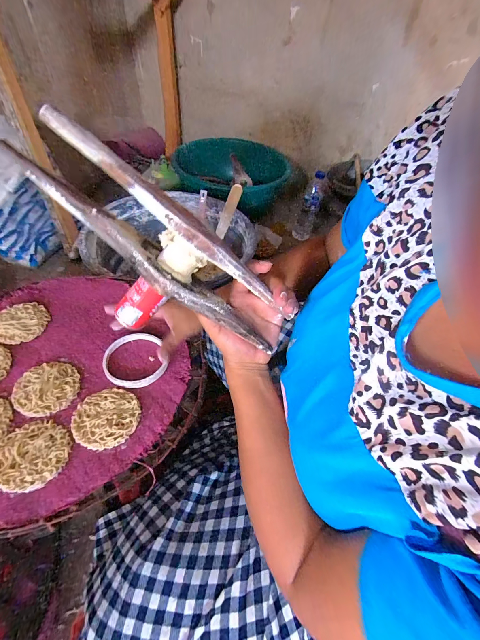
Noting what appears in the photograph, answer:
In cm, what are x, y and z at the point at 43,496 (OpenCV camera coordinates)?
(-20.6, 18.6, 29.8)

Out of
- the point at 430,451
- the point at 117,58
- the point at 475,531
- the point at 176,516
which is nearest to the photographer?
the point at 475,531

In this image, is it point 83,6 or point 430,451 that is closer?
point 430,451

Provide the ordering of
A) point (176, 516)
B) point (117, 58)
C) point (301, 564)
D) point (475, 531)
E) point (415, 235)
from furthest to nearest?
point (117, 58) → point (176, 516) → point (301, 564) → point (415, 235) → point (475, 531)

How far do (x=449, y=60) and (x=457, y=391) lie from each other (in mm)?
1127

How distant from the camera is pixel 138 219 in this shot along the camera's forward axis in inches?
32.86

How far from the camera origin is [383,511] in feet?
0.575

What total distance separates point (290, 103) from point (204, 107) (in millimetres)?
320

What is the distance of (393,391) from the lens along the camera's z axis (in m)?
0.197

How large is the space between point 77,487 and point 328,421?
277mm

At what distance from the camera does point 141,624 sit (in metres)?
0.291

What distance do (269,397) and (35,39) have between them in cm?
120.5

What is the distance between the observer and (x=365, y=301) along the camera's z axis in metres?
0.240

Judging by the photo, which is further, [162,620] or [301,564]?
[162,620]

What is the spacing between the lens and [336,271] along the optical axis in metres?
0.304

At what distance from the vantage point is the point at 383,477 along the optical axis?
0.181 metres

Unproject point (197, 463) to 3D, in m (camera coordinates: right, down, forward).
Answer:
(-0.065, 0.217, 0.431)

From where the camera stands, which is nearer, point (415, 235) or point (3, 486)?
point (415, 235)

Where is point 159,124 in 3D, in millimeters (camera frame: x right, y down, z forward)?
(-351, -850, 1236)

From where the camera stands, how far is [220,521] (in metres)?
0.346

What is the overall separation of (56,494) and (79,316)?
259 millimetres

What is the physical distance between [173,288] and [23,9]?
3.476 feet

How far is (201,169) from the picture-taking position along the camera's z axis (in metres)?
1.100
